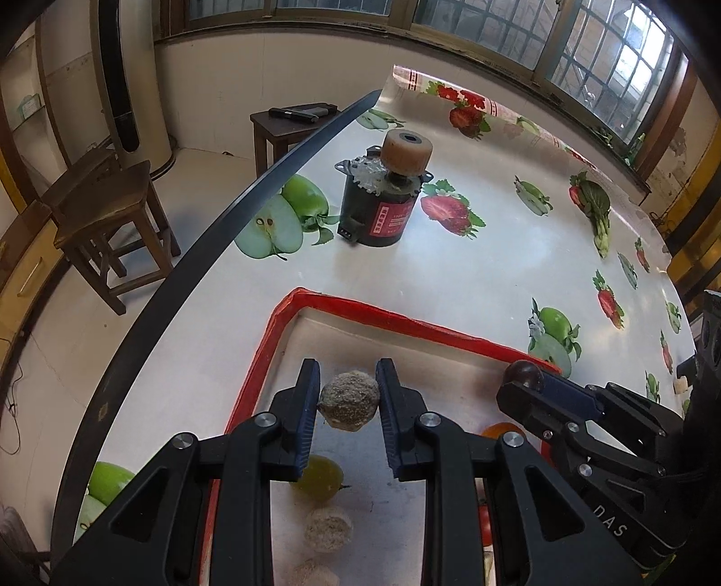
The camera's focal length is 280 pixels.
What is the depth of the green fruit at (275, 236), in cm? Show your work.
Actual size ≈ 4.0 cm
Opposite edges: (253, 216), (293, 252)
Size in pixels = √((293 − 253)² + (252 − 216)²) = 54 px
Depth = focal length × actual size ÷ size in pixels = 280 × 4.0 ÷ 54 = 20.7 cm
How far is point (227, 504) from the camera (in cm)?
4.5
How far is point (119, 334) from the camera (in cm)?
83.0
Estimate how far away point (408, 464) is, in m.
0.065
